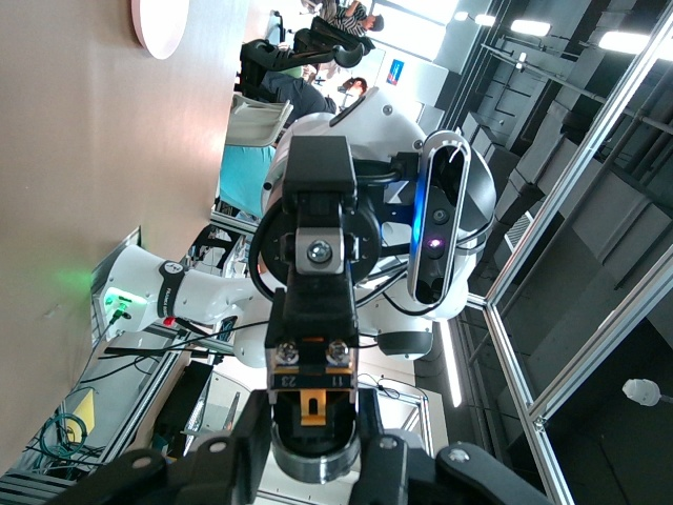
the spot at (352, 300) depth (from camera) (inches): 5.5
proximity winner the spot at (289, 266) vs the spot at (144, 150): spot at (289, 266)
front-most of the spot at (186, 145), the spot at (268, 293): spot at (268, 293)
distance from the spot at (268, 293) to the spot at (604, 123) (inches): 51.2
